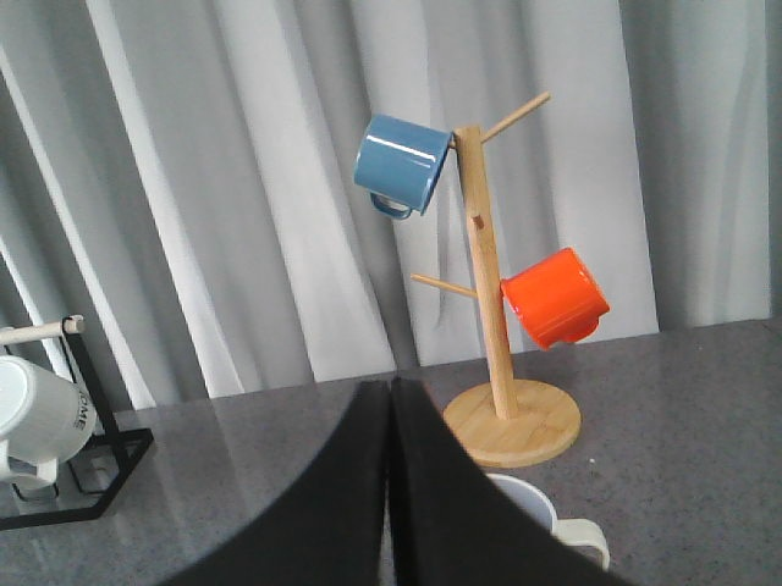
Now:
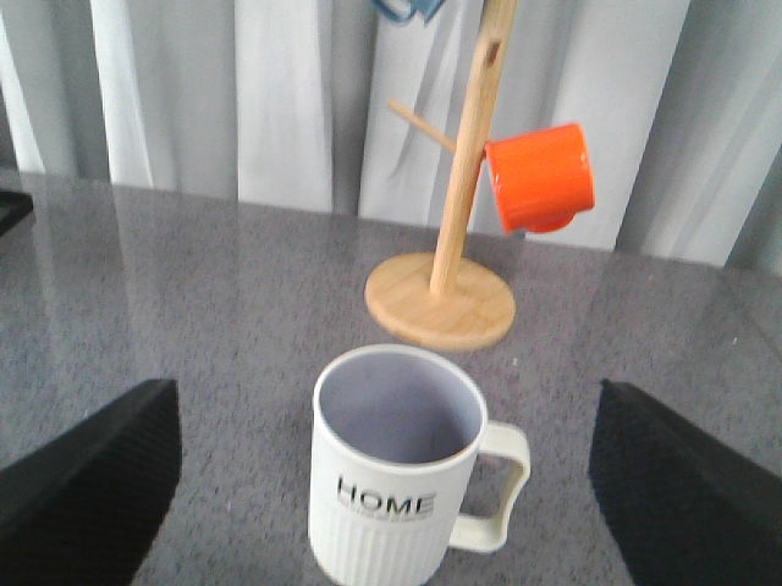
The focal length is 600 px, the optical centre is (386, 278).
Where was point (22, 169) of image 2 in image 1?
[137, 407]
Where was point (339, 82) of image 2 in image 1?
[372, 263]
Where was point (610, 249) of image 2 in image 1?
[655, 331]
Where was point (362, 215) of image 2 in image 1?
[423, 364]
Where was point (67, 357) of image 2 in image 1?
hidden
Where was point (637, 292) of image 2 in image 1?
[690, 365]
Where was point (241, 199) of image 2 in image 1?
[317, 381]
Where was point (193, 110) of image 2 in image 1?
[263, 320]
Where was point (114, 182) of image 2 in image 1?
[212, 397]
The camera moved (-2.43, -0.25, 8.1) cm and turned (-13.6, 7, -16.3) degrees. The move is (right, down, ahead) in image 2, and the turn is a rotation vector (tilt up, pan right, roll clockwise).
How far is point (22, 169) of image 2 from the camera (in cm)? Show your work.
In image 1: (137, 407)
Lens distortion: small
Without the rotation = (137, 407) rotated by (13.6, -7, 16.3) degrees = (42, 178)
Disparity in x = 42 - 22 = 20 px
Pixels from centre = 42 - 386 = -344 px
Depth = (focal length * move right - pixels from centre * move ahead) / disparity = (600 * (-2.43) - (-344) * 8.1) / 20 = (-1458 - (-2786.4)) / 20 = 1328.4 / 20 = 66.4 cm
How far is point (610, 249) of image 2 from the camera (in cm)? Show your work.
In image 1: (655, 331)
Lens distortion: small
Without the rotation = (655, 331) rotated by (13.6, -7, 16.3) degrees = (566, 250)
Disparity in x = 566 - 610 = -44 px
Pixels from centre = 566 - 386 = 180 px
Depth = (focal length * move right - pixels from centre * move ahead) / disparity = (600 * (-2.43) - 180 * 8.1) / (-44) = (-1458 - 1458) / (-44) = -2916 / (-44) = 66.3 cm
